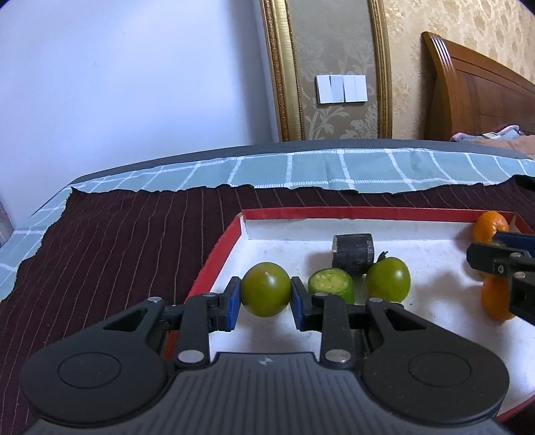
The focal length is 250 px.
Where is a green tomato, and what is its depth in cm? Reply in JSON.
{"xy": [266, 289], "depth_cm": 13.3}
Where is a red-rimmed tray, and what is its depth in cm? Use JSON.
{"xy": [221, 247], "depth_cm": 19.9}
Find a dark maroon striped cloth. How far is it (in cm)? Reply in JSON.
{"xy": [117, 240], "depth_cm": 28.7}
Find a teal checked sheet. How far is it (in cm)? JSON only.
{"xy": [367, 167], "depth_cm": 37.1}
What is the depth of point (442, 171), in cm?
33.9
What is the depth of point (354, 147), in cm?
43.6
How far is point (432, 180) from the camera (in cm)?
31.9
